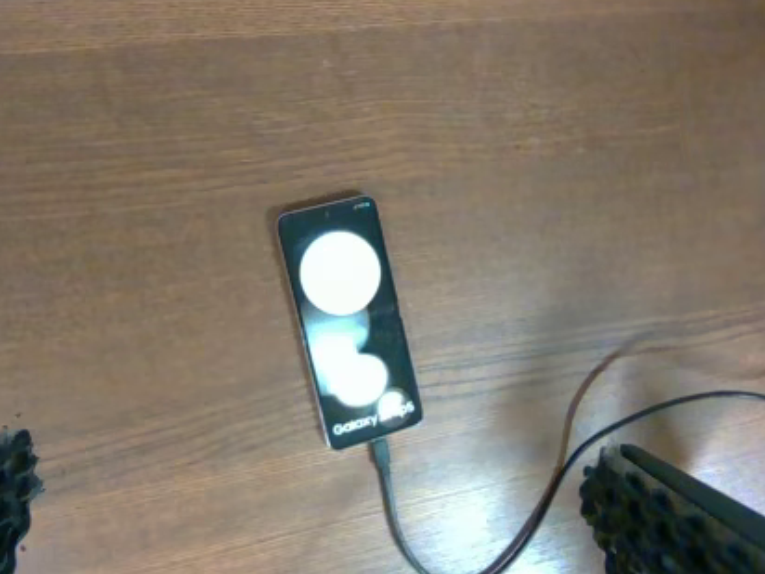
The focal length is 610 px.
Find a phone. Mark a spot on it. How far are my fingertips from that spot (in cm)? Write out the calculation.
Where the fingertips would meet: pixel (318, 473), depth ≈ 9.5 cm
Phone: pixel (329, 233), depth ≈ 40.8 cm
Forward = object depth - fingertip depth = 40.8 - 9.5 = 31.3 cm
Right of the fingertips ≈ 0.4 cm
Down from the fingertips ≈ -5.2 cm
Straight-line distance = √(forward² + right² + down²) = √(31.3² + 0.4² + (-5.2)²) = 31.7 cm
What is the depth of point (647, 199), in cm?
47.9
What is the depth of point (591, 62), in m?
0.47
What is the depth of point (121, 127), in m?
0.39
